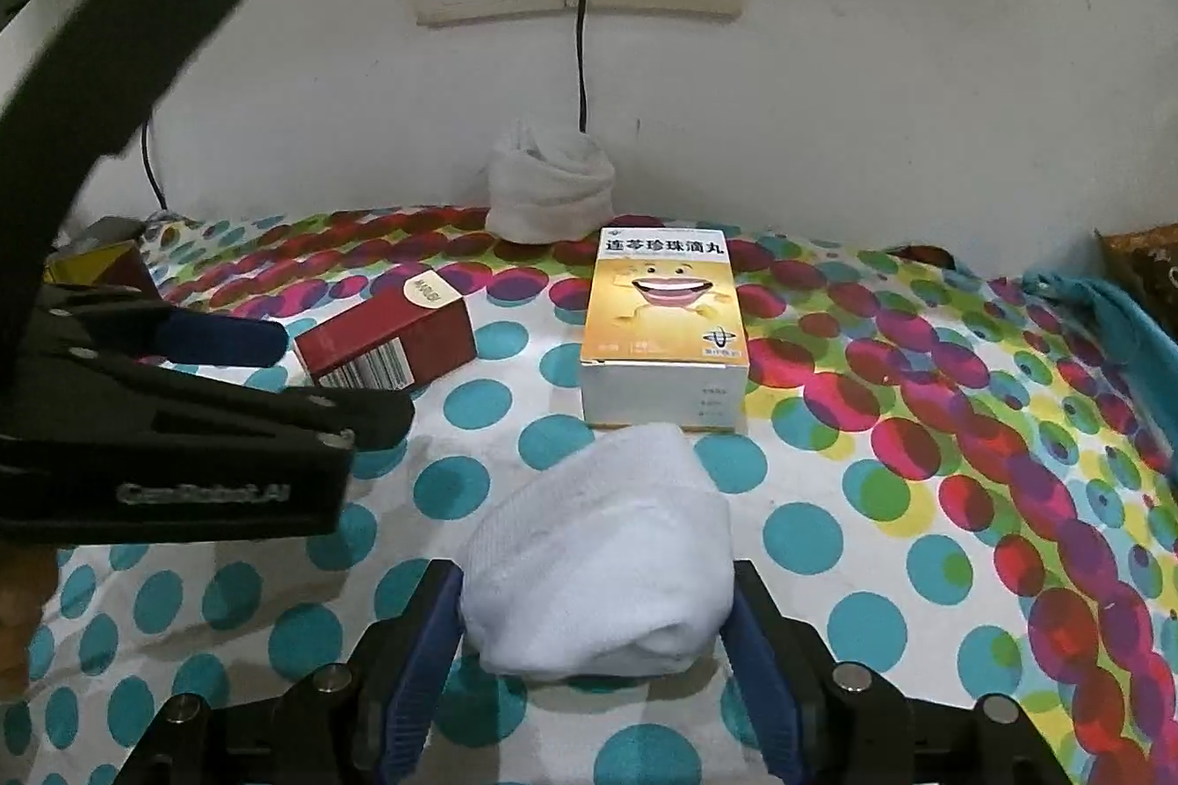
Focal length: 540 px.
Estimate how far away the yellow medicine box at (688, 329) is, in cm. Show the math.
Physical size ≈ 5.0 cm
Endpoints: (585, 327), (745, 331)
Size in the image = √((745 − 585)² + (331 − 327)²) = 160 px
Distance from the camera = focal length × physical size ÷ size in the image = 540 × 5.0 ÷ 160 = 16.9 cm
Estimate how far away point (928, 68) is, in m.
0.181
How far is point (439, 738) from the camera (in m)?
0.112
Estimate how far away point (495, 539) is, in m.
0.105
